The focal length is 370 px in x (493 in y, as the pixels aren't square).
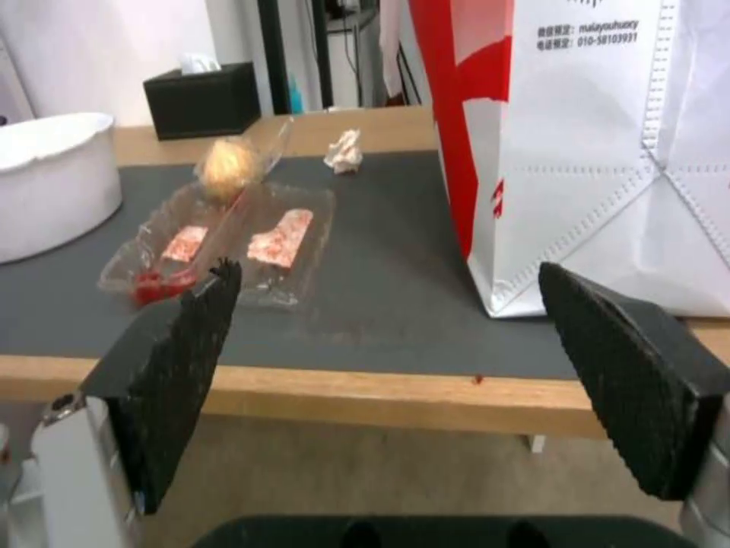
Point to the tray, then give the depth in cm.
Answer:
(227, 243), 42.6 cm

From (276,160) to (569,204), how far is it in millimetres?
472

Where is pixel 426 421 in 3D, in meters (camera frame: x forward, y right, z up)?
(0.269, 0.044, -0.081)

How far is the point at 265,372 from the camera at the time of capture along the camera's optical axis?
0.975ft

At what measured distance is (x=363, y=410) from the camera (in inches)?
10.86

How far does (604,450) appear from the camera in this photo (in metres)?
1.082

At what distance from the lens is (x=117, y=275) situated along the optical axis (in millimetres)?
375

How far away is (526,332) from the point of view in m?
0.293

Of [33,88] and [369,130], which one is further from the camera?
[33,88]

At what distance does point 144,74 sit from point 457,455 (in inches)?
45.19

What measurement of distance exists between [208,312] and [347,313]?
235 millimetres

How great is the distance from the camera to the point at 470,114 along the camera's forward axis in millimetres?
279

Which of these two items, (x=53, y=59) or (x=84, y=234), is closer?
(x=84, y=234)

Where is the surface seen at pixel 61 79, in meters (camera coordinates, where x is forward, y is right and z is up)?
(0.935, -0.776, 0.371)

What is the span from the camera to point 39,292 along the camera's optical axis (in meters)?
0.401

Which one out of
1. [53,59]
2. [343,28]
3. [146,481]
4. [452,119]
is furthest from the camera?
[343,28]

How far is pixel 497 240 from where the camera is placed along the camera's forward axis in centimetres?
28.3

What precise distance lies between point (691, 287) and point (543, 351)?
4.30 inches
